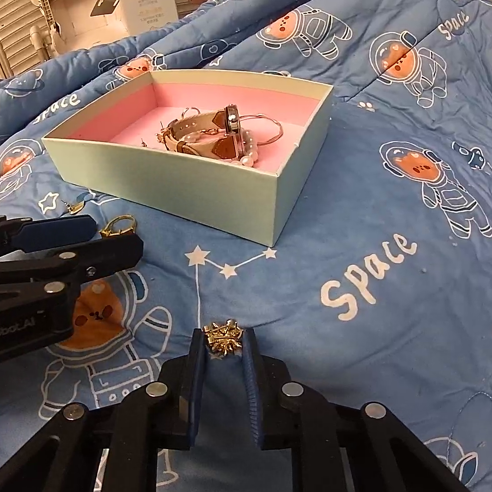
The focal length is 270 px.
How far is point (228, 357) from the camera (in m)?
0.116
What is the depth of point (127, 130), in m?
0.251
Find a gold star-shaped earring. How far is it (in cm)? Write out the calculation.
Location: (223, 335)
Edge pixels: (221, 324), (230, 353)
Span in pixels = sqrt((230 - 221)**2 + (353 - 324)**2) = 30 px
Real span ~ 1.4 cm
Depth = focal length * real span / span in pixels = 270 * 1.4 / 30 = 12.6 cm
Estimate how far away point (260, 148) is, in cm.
20.5
